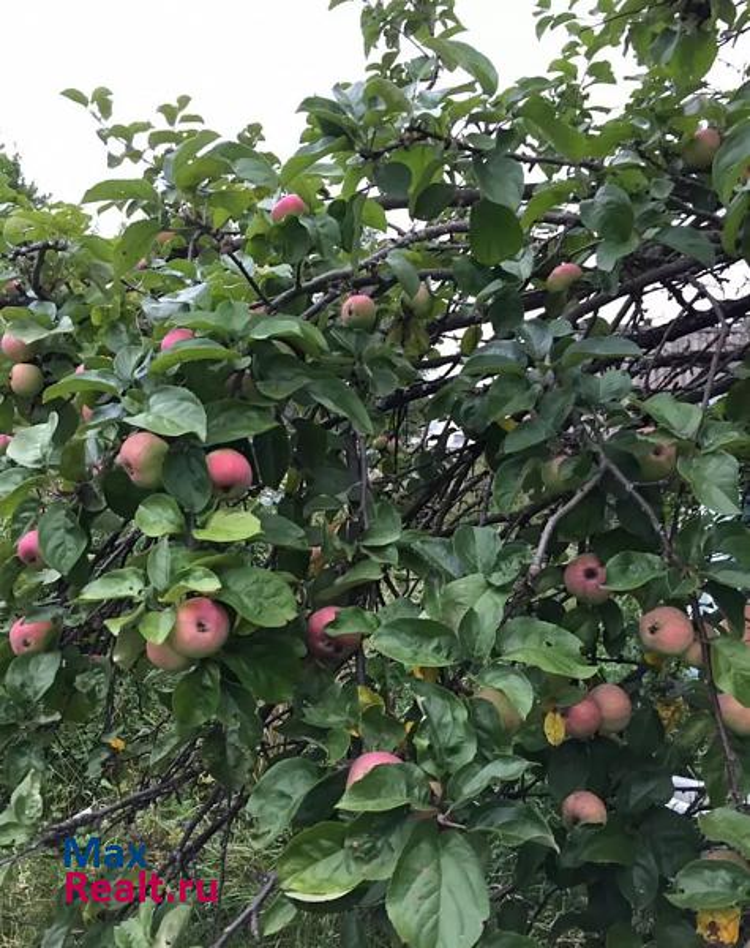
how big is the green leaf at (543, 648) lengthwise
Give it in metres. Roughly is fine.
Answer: 0.1 metres
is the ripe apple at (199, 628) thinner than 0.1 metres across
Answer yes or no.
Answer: yes
